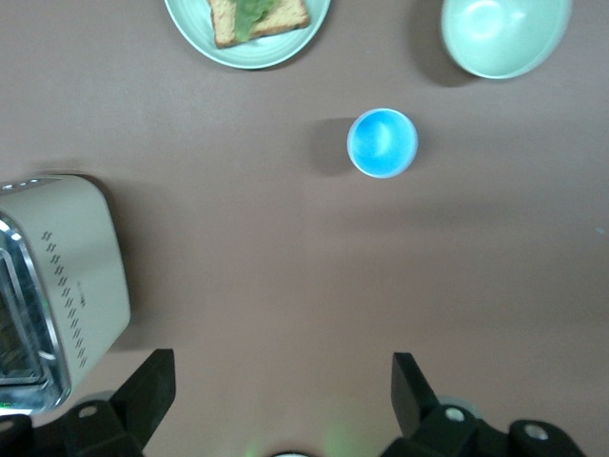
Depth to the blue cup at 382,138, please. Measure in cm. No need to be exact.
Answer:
48 cm
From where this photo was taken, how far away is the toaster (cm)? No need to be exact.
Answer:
40 cm
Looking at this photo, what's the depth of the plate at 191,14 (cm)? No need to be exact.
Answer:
44 cm
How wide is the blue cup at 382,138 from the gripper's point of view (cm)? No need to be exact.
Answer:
8 cm
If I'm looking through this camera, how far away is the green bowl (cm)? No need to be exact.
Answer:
45 cm
